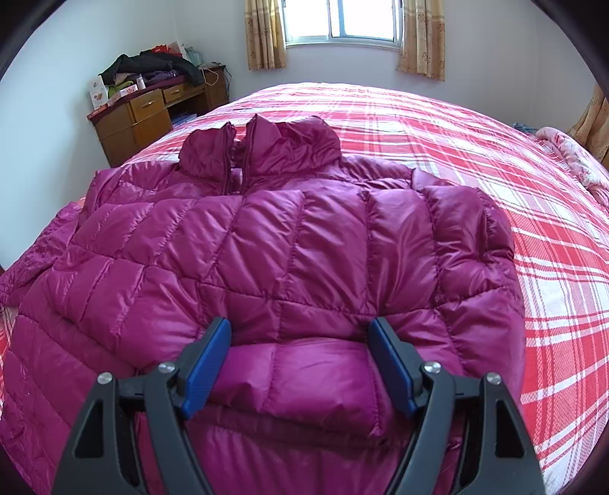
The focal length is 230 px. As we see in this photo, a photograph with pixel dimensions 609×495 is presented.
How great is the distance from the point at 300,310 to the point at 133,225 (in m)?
0.166

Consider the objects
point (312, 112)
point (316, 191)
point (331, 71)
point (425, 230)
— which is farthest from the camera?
point (331, 71)

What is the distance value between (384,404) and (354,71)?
208.7cm

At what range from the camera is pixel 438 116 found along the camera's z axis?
475 millimetres

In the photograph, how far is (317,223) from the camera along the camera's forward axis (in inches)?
6.23

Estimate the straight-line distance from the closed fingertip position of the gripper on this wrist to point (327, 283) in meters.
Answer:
0.029

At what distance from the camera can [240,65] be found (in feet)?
5.072

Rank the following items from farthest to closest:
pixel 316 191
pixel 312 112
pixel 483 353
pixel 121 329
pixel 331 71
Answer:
1. pixel 331 71
2. pixel 312 112
3. pixel 316 191
4. pixel 121 329
5. pixel 483 353

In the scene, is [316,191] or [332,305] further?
[316,191]

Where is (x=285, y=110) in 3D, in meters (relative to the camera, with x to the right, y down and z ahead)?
(-0.025, -0.346, 0.461)

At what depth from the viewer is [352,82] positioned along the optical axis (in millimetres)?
1463

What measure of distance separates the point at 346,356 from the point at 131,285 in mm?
147

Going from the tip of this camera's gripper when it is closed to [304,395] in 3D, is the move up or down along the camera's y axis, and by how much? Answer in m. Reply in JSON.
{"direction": "down", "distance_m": 0.027}

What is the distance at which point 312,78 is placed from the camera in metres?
1.527

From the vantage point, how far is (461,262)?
12.8cm

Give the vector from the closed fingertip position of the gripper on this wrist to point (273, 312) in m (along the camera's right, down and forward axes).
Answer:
(-0.014, -0.007, 0.001)

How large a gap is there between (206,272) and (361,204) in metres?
0.119

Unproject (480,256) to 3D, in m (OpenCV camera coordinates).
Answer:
(0.130, -0.004, 0.129)

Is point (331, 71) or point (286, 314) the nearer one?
point (286, 314)

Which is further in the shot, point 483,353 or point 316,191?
point 316,191

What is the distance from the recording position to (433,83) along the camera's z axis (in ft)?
3.888

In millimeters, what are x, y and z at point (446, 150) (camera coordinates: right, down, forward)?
(239, -176, 288)

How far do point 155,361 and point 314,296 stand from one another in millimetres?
100

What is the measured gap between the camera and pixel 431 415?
0.050 meters

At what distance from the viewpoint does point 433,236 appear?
0.143 m

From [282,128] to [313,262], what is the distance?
152mm

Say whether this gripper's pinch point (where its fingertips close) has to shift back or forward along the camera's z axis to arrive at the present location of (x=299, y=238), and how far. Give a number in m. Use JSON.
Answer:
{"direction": "forward", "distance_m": 0.023}
